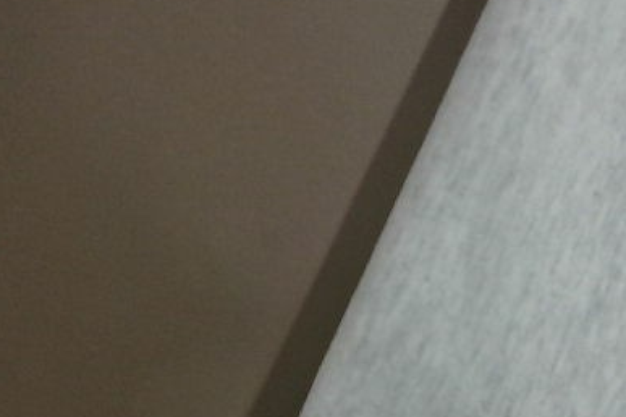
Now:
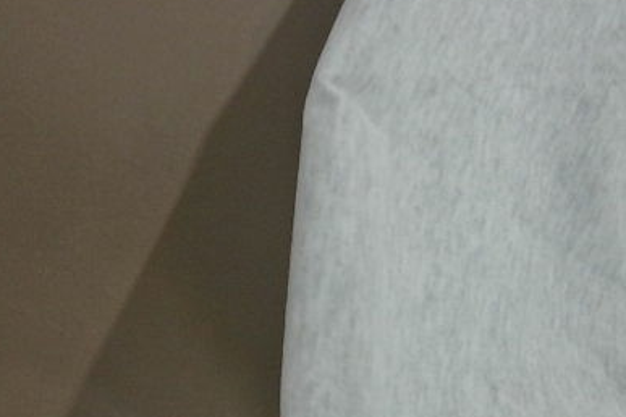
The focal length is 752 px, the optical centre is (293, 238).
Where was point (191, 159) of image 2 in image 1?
[293, 299]
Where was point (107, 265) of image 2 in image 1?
out of view
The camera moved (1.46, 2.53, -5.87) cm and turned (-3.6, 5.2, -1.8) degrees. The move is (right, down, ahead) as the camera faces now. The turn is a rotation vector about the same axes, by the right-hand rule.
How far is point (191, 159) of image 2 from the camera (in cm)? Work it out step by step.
Match in image 1: (293, 299)
Lens distortion: small
Without the rotation = (293, 299) rotated by (3.6, -5.2, 1.8) degrees = (223, 251)
Disparity in y = 251 - 159 = 92 px
Pixels from centre = 251 - 238 = 13 px
Depth = (focal length × move down - pixels from centre × move ahead) / disparity = (752 × 2.53 - 13 × (-5.87)) / 92 = (1902.56 - (-76.31)) / 92 = 1978.87 / 92 = 21.5 cm
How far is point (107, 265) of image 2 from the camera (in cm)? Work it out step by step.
Match in image 1: out of view, so can't triangulate
Depth by eye ≈ 21.0 cm
